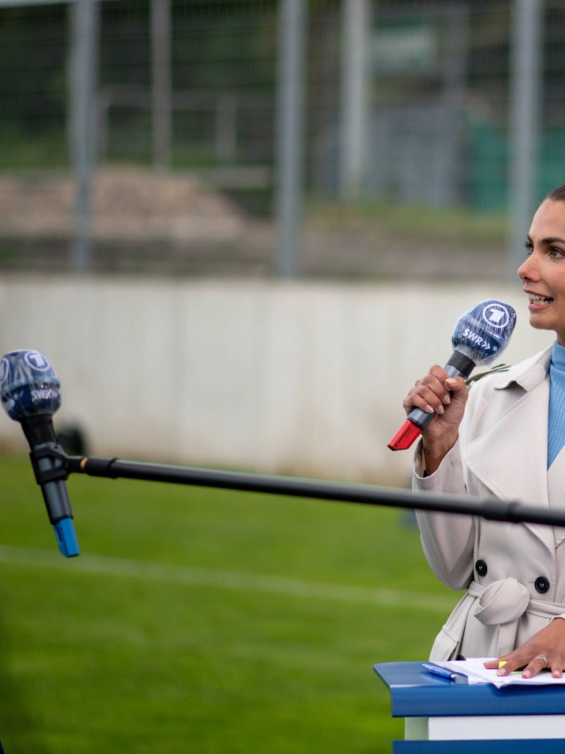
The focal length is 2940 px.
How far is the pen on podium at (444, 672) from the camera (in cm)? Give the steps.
Endpoints: (422, 663), (461, 676)
Real size ≈ 8.3 cm
Size in the image = sqrt((461 - 422)^2 + (676 - 663)^2) = 41 px
Depth = focal length * real size / size in the image = 2940 * 8.3 / 41 = 595.2 cm
